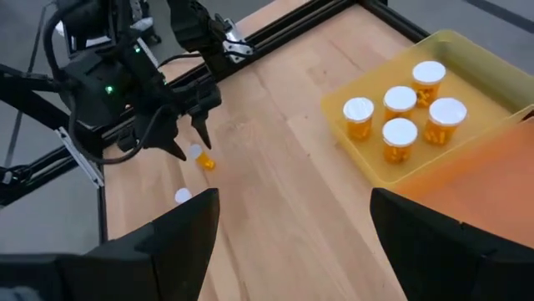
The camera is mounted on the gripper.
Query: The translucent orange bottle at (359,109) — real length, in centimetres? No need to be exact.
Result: 7
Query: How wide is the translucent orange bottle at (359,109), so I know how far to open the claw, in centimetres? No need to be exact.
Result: 4
